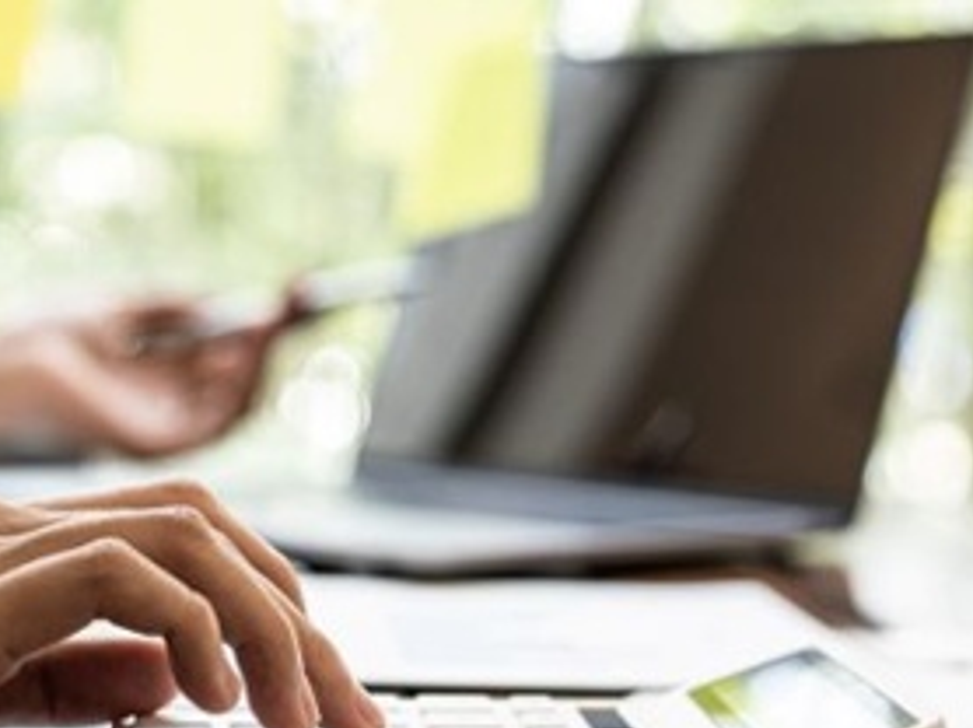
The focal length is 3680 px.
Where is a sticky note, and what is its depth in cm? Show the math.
Pixel: (477, 145)
Endpoints: (428, 236), (526, 47)
Size in pixels = √((526 - 428)² + (236 - 47)²) = 213 px
Real size ≈ 8.1 cm
Depth = focal length × real size / size in pixels = 3680 × 8.1 / 213 = 139.9 cm
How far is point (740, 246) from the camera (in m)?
1.298
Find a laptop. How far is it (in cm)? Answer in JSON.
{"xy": [659, 323], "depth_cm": 132.1}
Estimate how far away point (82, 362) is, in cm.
149.4
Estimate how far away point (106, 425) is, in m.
1.481
